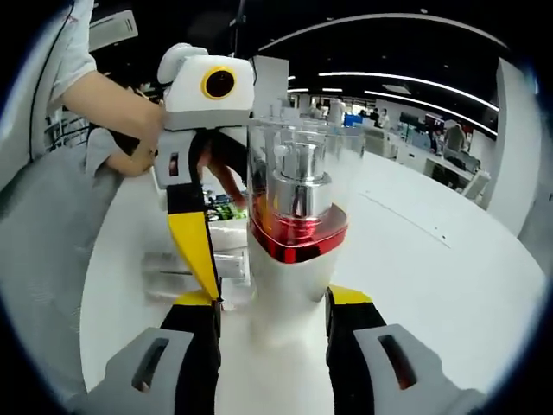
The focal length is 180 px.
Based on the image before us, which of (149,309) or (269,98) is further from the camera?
(269,98)

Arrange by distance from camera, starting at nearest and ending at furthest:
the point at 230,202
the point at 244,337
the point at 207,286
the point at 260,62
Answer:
the point at 207,286
the point at 244,337
the point at 230,202
the point at 260,62

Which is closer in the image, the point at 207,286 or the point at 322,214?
the point at 322,214

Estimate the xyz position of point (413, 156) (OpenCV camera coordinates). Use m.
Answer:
(1.646, -0.606, 1.616)

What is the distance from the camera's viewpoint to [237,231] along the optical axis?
0.772 ft

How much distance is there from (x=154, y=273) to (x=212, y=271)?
0.12 m

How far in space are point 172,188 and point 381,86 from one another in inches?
257.13

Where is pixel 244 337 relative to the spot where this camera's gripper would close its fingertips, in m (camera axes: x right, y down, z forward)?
(-0.037, 0.062, 0.007)

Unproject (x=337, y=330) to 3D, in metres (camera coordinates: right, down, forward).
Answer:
(0.029, 0.055, 0.065)

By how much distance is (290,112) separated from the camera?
3.54 metres

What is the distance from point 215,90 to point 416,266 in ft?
1.07

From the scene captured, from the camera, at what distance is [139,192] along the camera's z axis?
38.3 cm

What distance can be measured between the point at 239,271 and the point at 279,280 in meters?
0.12

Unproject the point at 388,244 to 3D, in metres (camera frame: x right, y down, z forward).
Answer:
(0.187, 0.058, 0.250)

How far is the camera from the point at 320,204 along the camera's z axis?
0.06m

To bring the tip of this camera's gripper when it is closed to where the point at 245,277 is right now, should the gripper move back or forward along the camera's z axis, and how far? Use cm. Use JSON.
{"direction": "forward", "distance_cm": 4.4}

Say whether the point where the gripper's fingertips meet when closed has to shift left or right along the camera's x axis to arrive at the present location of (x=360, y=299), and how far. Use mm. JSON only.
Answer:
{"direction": "right", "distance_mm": 36}

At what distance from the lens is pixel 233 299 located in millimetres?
149

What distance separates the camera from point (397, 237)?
26.6 cm

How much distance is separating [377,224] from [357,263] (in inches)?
4.82

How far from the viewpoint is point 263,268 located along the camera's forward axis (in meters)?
0.07

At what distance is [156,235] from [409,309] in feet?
1.21

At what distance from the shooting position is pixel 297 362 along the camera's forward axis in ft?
0.37

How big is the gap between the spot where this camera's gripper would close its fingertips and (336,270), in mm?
109

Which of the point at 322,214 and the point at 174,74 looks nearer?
the point at 322,214

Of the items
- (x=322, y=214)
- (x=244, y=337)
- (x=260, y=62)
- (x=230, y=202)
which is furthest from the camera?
(x=260, y=62)

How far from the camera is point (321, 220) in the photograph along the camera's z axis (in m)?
0.07
